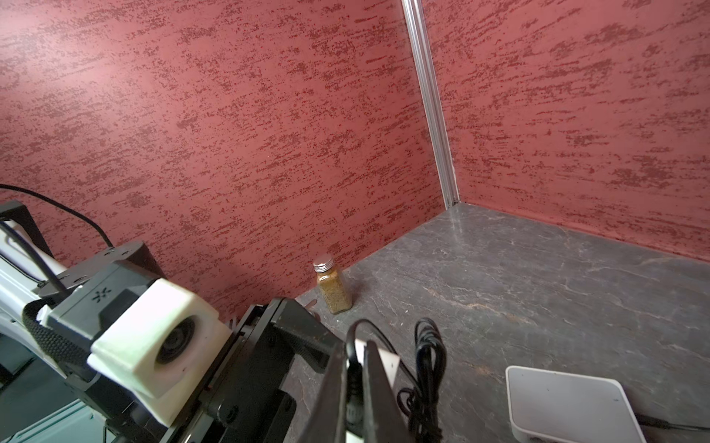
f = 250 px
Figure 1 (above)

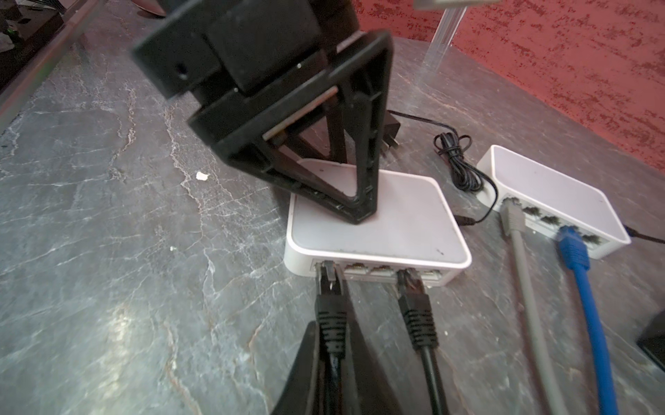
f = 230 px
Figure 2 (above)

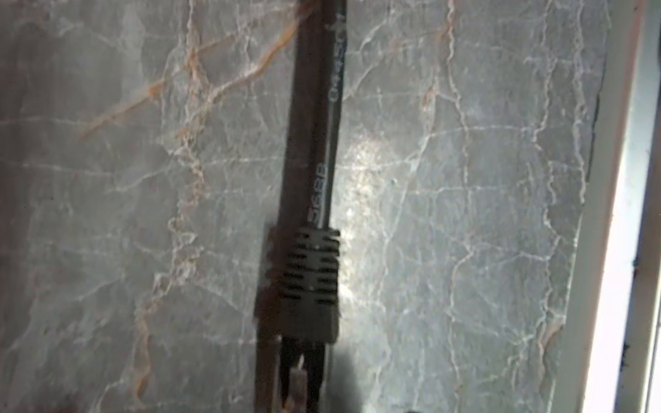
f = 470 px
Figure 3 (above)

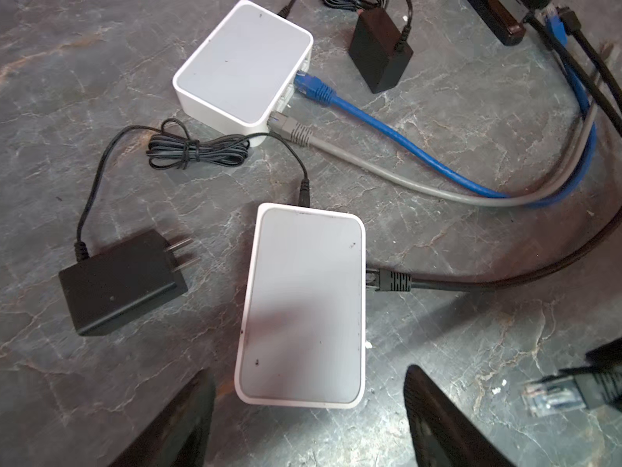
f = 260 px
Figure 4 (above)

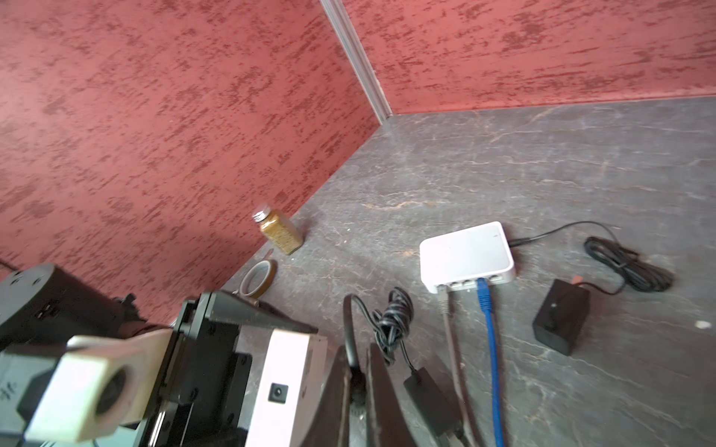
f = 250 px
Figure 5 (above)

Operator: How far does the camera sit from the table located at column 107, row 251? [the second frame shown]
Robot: 11.5 cm
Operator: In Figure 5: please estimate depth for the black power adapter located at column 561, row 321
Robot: 20.9 cm
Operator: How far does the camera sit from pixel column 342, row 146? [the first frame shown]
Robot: 67.1 cm
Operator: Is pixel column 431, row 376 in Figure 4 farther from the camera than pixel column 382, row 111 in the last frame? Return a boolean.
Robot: false
